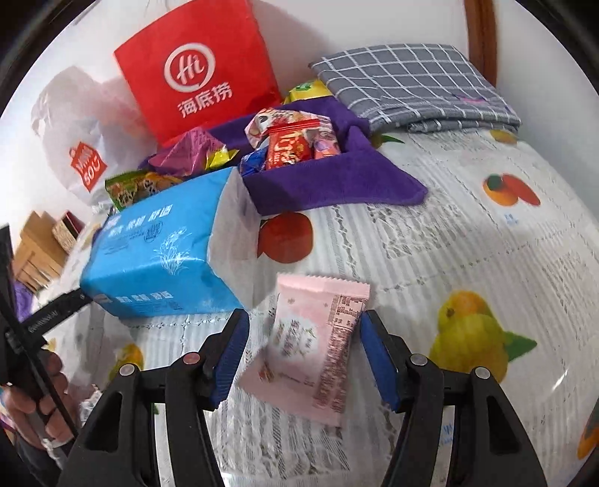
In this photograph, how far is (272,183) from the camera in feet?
0.58

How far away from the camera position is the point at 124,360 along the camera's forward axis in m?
0.14

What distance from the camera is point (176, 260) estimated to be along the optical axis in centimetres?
10.6

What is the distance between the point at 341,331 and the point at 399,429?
61 mm

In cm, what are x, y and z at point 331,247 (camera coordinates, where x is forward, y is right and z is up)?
(16.0, 1.9, 0.5)

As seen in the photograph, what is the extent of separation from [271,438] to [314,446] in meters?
0.02

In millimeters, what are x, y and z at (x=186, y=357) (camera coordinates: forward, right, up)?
(72, -44, -38)

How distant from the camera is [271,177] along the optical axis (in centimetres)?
17.4

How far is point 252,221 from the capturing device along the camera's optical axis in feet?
0.56

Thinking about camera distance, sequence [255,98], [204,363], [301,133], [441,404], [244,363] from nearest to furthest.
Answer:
1. [441,404]
2. [204,363]
3. [244,363]
4. [301,133]
5. [255,98]

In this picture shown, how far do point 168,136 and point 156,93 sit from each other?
0.290 ft

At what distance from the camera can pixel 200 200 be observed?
5.04 inches

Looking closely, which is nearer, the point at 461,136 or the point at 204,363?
the point at 204,363

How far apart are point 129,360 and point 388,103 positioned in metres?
0.39

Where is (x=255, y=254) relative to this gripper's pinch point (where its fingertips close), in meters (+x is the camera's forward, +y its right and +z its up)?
(0.037, -0.037, 0.036)

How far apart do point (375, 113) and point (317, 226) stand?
0.17 m

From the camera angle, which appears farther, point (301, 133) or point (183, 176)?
point (183, 176)

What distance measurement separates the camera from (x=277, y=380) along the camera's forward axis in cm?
11.1

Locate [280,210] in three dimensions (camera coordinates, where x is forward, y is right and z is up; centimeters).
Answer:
(19.4, -2.0, 3.8)

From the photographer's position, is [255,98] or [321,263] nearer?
[321,263]

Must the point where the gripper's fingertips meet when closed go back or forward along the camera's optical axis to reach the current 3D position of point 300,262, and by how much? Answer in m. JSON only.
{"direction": "forward", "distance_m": 0.030}

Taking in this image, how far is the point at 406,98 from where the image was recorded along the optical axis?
0.24 meters

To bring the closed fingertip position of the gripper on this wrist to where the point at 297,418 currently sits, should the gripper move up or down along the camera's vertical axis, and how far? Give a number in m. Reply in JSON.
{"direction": "down", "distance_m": 0.046}

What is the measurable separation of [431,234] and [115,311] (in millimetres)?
270

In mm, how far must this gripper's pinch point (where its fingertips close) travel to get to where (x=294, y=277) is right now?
26

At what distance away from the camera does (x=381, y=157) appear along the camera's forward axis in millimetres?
160

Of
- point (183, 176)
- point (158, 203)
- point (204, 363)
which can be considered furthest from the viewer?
point (183, 176)
